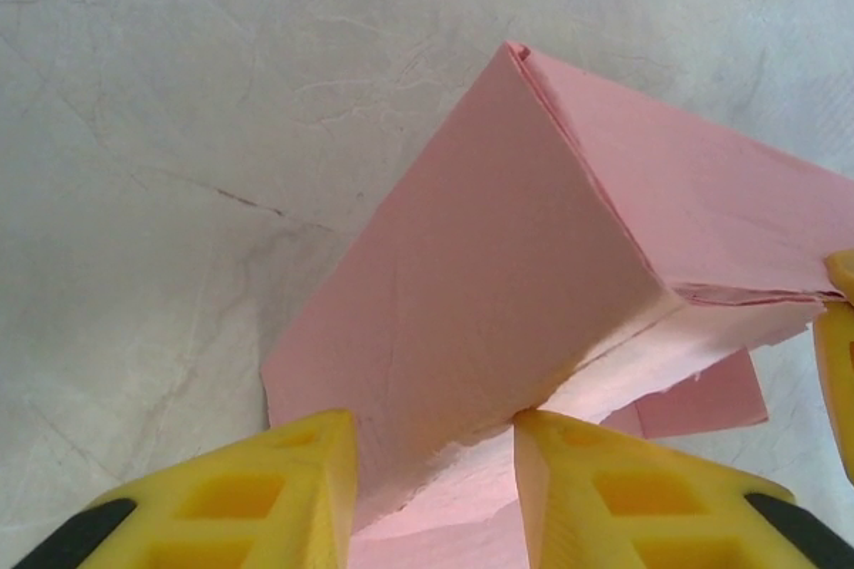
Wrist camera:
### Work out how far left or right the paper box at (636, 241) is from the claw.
Right: 25 millimeters

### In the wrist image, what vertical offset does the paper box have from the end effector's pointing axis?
Up: 40 millimeters

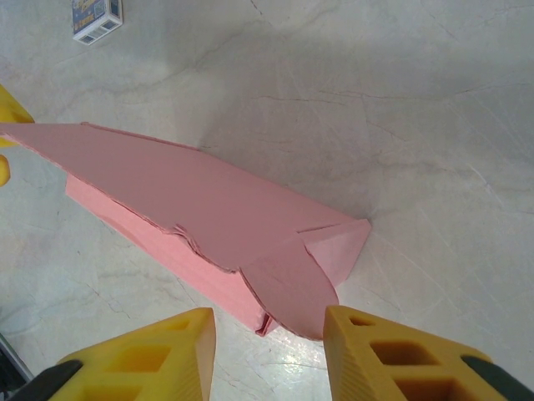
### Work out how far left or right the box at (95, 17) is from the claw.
Left: 170 millimeters

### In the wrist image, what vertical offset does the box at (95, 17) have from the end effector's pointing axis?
Up: 94 millimeters

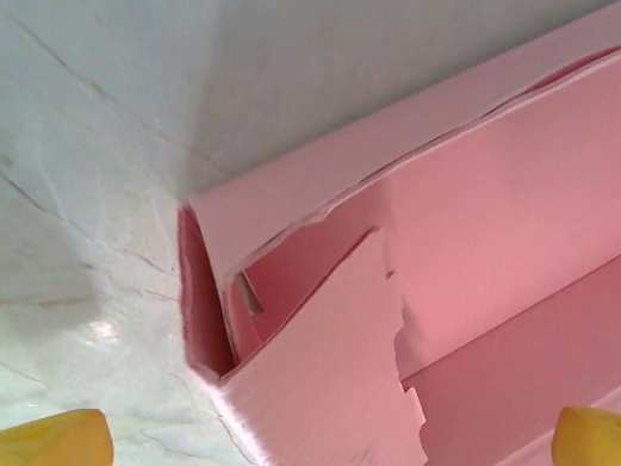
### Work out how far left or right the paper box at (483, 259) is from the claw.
Right: 48 millimeters

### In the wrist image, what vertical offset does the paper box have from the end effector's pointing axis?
Up: 8 millimeters

